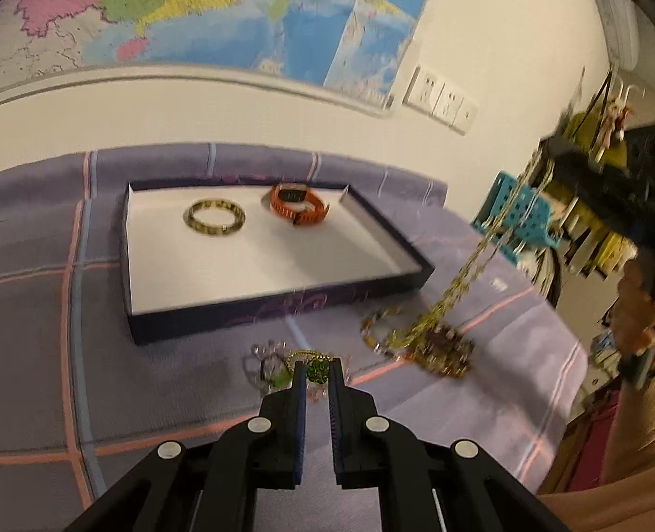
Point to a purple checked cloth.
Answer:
[31,311]

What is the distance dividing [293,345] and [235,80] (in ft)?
1.127

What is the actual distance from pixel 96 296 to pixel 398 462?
22.4 centimetres

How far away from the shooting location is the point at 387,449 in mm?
65

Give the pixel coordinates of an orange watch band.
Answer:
(298, 204)

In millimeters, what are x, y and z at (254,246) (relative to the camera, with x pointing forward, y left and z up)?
(276, 71, 20)

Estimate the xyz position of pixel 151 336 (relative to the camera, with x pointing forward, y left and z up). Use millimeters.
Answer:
(158, 114, -43)

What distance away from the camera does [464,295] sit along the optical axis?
1.169 ft

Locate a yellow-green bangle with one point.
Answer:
(215, 215)

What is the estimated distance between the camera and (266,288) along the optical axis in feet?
0.787

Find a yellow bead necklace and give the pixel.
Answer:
(470,274)

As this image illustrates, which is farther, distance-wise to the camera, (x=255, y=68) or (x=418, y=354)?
(x=255, y=68)

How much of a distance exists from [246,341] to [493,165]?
931 millimetres

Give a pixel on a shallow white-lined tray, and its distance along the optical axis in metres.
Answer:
[267, 274], 0.254 metres

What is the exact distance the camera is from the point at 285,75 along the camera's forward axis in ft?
1.133

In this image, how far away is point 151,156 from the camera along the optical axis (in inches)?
11.90

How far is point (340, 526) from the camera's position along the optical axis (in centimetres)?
11.2

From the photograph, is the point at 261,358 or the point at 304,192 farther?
the point at 304,192

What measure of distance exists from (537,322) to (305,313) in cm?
40.3

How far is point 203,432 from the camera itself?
13.2cm

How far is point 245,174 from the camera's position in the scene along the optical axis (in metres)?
0.393

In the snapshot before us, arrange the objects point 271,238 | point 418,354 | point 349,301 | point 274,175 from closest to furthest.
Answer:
point 418,354 → point 349,301 → point 271,238 → point 274,175
